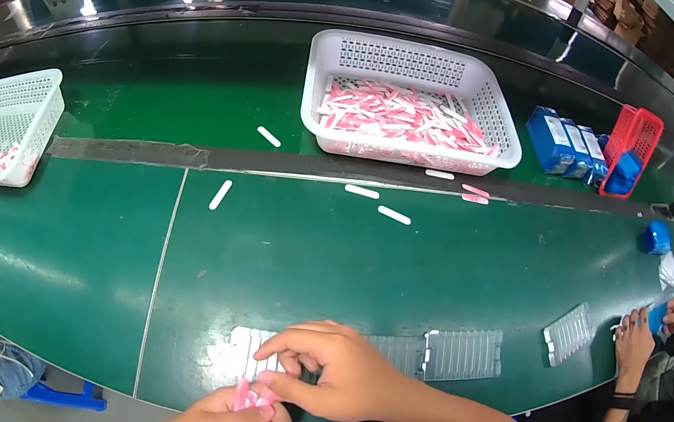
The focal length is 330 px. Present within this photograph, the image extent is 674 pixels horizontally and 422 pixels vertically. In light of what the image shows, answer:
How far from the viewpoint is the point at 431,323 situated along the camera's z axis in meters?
0.417

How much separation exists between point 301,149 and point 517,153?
35.5cm

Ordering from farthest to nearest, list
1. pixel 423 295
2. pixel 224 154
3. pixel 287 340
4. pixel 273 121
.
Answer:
pixel 273 121
pixel 224 154
pixel 423 295
pixel 287 340

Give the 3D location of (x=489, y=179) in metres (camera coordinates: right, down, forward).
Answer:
(0.276, -0.050, 0.543)

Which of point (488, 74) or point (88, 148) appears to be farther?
point (488, 74)

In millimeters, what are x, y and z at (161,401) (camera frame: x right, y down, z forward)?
(-202, 244, 317)

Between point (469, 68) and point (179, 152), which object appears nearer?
point (179, 152)

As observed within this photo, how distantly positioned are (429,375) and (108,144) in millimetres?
613

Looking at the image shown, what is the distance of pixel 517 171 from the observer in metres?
0.599

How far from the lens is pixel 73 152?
44.3 centimetres

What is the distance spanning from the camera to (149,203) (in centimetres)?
42.7

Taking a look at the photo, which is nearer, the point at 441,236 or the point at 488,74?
the point at 441,236

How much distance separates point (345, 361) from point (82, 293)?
371 mm

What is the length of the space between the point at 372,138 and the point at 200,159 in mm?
265

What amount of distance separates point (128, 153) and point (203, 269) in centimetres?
24.6

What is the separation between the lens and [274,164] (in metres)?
0.484

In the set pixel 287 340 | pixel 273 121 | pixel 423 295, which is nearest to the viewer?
pixel 287 340

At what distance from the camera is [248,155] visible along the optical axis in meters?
0.488

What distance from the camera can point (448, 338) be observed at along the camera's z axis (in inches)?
15.68

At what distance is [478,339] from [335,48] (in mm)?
547

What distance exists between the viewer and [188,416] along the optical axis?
0.246 m

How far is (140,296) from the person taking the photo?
1.208 ft

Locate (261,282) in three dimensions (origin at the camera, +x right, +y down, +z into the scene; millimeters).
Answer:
(-94, 92, 408)
